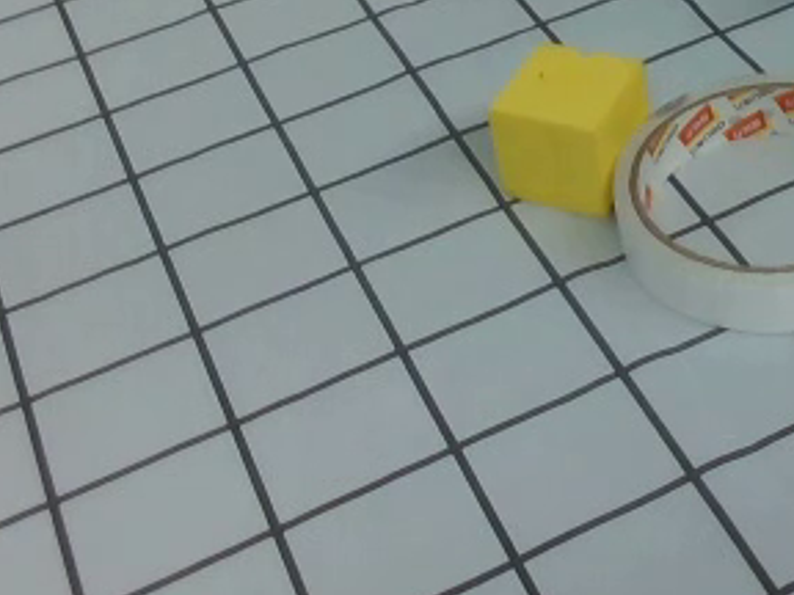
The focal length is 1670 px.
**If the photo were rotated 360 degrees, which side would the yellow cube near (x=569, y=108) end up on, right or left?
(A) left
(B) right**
(B)

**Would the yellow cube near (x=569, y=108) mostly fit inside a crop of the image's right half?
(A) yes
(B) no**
(A)

